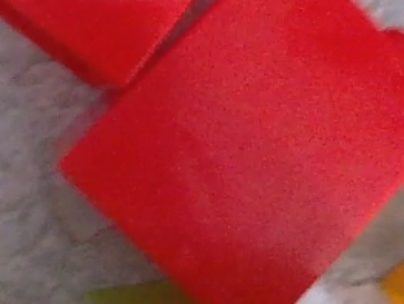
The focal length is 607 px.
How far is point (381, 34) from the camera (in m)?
0.071
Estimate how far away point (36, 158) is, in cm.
9.6
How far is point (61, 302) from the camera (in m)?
0.097
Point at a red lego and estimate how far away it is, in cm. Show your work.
Location: (260, 140)
Edges: (151, 260), (372, 21)
Apparent size = √((372 - 151)² + (260 - 21)²) = 326 px
Real size ≈ 3.8 cm
Distance from the camera = focal length × real size / apparent size = 607 × 3.8 / 326 = 7.1 cm
